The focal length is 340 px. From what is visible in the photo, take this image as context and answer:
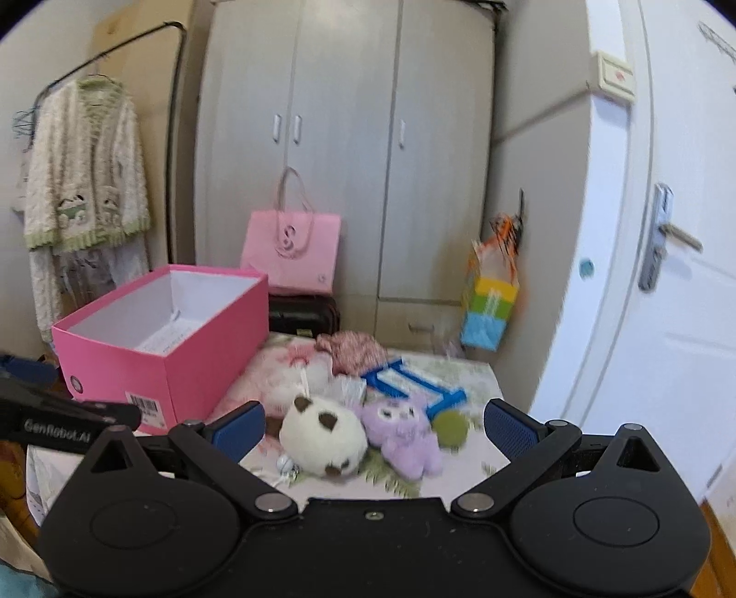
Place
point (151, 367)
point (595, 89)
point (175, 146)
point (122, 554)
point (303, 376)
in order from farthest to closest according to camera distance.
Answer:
point (175, 146), point (595, 89), point (303, 376), point (151, 367), point (122, 554)

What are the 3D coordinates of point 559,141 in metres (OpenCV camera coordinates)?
(0.407, -0.403, 0.589)

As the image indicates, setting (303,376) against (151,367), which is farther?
(303,376)

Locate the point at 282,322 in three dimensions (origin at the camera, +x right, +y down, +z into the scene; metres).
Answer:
(-0.278, -0.011, 1.030)

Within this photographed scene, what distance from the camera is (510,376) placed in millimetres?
811

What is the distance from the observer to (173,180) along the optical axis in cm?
114.9

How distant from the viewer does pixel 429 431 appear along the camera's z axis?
0.350m

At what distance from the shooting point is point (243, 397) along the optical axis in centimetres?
40.5

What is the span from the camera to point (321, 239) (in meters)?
1.054

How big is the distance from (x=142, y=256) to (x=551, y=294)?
1498 millimetres

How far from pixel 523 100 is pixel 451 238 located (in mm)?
557

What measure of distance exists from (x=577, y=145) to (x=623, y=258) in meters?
0.238

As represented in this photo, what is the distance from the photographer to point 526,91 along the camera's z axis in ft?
2.425

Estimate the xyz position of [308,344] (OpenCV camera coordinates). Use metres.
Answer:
(-0.103, 0.031, 0.550)

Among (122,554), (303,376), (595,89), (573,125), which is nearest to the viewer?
(122,554)

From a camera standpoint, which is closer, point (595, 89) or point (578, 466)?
point (578, 466)

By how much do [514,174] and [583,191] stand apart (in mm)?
438

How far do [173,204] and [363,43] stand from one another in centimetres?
97.6

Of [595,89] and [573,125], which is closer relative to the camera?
[595,89]

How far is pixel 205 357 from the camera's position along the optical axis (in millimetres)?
345

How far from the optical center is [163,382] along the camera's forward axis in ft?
0.895

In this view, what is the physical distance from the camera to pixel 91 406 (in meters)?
0.127

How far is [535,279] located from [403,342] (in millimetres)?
687
